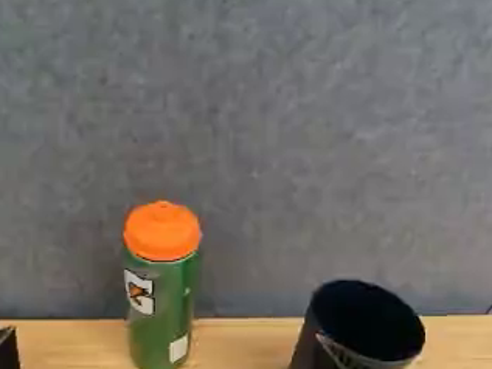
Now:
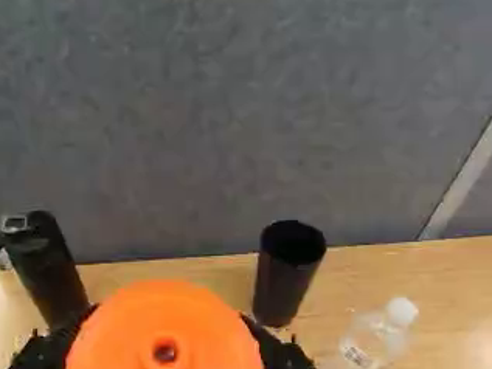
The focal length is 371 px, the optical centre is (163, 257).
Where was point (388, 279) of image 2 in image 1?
out of view
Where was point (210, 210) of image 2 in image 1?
[219, 252]
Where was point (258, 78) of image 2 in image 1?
[314, 53]
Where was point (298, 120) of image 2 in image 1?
[364, 127]
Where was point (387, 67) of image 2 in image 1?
out of view
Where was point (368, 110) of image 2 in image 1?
[465, 122]
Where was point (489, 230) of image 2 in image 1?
out of view
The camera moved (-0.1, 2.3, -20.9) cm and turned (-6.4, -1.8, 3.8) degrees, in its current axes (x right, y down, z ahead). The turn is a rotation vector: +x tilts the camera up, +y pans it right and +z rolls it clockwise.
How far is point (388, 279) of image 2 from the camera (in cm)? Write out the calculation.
Same point in image 1: out of view, so can't triangulate
Estimated depth ≈ 67.0 cm
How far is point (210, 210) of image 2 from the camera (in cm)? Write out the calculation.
Same point in image 1: (219, 252)
Lens distortion: small
With the camera's turn undone = (219, 252) rotated by (6.4, 1.8, -3.8) degrees = (230, 206)
Parallax in x = 230 − 210 = 20 px
Pixels from centre = 230 − 163 = 67 px
Depth = (focal length × move right − pixels from centre × move ahead) ÷ parallax = (371 × (-0.1) − 67 × (-20.9)) ÷ 20 = (-37.1 − (-1400.3)) ÷ 20 = 1363.2 ÷ 20 = 68.2 cm
